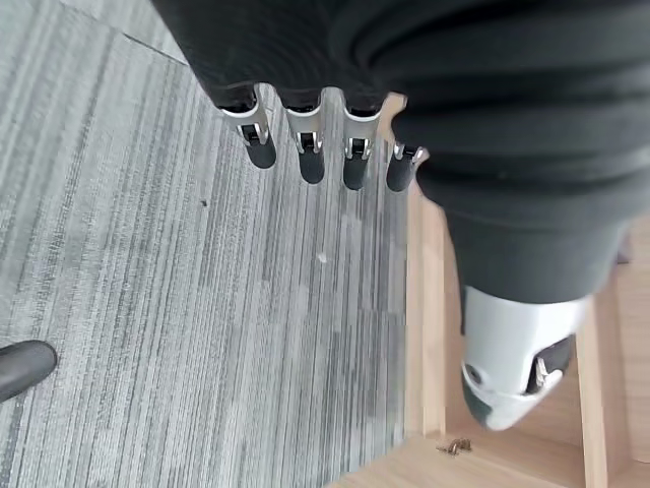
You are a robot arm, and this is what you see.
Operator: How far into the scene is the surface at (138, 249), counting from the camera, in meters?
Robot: 0.558 m
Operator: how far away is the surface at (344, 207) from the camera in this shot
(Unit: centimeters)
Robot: 88.8 cm
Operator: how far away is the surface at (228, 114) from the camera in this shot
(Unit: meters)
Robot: 0.121 m
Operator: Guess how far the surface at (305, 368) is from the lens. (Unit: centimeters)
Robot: 73.8 cm
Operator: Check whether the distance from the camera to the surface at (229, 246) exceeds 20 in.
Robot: yes
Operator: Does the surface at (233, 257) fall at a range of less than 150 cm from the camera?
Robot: yes
